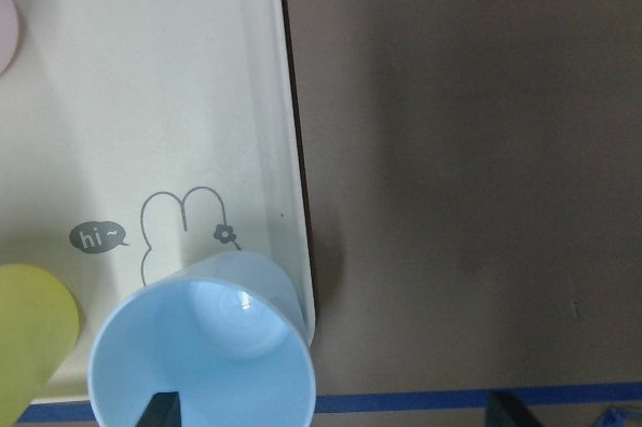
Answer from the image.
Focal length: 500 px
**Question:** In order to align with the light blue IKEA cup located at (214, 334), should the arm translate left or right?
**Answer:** left

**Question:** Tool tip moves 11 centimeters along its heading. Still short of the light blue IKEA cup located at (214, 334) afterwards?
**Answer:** no

